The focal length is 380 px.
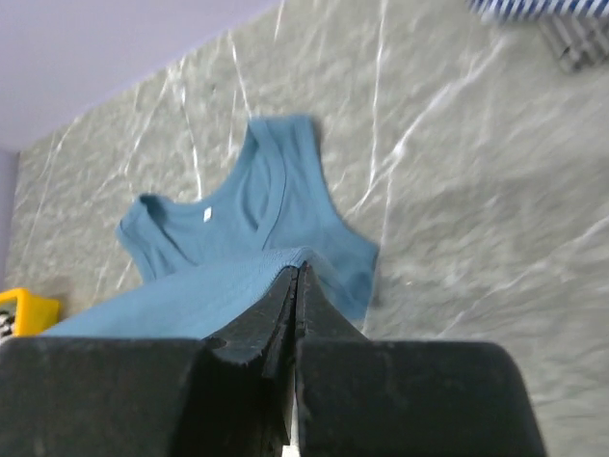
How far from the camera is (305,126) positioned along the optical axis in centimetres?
43.8

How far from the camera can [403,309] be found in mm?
346

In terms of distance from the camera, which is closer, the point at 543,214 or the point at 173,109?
the point at 543,214

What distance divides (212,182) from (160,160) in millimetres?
115

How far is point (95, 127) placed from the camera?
66.0 cm

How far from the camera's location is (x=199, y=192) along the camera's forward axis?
504mm

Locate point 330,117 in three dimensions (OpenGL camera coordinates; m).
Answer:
(0.029, 0.127, -0.431)

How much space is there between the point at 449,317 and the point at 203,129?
1.301 ft

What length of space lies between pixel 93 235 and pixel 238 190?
0.28 metres

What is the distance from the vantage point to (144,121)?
597mm

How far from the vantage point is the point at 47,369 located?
3.3 centimetres

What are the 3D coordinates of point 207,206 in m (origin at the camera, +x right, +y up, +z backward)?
(-0.124, 0.028, -0.490)

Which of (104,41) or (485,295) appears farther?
(104,41)

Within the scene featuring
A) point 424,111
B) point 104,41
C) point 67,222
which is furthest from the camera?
point 67,222

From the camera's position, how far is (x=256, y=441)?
0.210 ft

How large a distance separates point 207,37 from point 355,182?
1.137 ft

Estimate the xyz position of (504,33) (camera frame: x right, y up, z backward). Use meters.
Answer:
(0.193, 0.188, -0.356)

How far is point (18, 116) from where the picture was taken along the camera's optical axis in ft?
2.27

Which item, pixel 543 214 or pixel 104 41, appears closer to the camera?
pixel 543 214

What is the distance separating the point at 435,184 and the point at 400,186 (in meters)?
0.03

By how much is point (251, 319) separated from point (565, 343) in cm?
29.3

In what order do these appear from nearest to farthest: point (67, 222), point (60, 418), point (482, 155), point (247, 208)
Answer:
point (60, 418) → point (482, 155) → point (247, 208) → point (67, 222)

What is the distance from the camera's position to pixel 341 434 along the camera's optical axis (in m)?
0.03
